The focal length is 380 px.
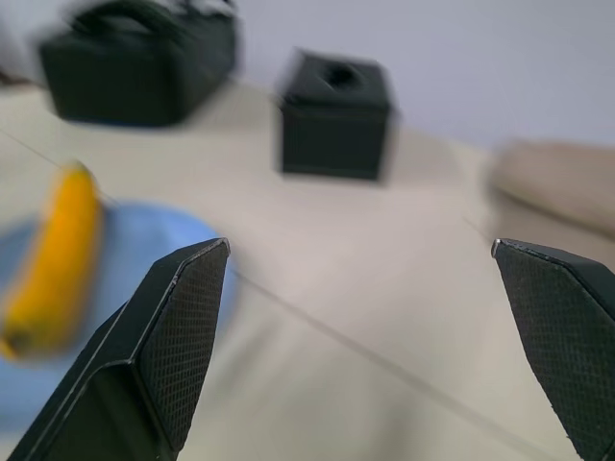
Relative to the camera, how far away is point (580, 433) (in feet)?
0.225

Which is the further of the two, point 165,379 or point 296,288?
point 296,288

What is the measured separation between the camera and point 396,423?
0.203 meters

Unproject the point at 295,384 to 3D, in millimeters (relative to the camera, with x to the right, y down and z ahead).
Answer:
(-4, 89, 218)

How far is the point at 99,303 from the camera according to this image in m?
0.251

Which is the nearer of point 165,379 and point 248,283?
point 165,379

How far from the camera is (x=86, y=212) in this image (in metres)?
0.282

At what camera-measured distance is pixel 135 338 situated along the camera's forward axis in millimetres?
59

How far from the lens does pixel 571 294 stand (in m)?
0.071

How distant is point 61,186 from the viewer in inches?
11.70

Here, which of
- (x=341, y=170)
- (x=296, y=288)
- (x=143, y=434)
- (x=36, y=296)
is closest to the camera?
(x=143, y=434)

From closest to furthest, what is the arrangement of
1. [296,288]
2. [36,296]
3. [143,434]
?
[143,434] < [36,296] < [296,288]

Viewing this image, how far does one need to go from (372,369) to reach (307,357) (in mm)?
39

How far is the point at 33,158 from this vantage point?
0.425 meters

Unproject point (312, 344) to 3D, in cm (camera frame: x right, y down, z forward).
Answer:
(0.7, 7.3, 24.2)

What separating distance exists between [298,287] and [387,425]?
11.2 cm

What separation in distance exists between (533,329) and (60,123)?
600mm

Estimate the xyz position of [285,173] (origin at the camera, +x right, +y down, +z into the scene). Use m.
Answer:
(-0.018, -0.063, 0.427)

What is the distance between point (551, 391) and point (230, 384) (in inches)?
6.83

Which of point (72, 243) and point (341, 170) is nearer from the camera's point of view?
point (72, 243)

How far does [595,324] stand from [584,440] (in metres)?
0.021

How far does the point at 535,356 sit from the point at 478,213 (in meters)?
0.328

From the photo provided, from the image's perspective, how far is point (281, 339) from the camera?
0.243m
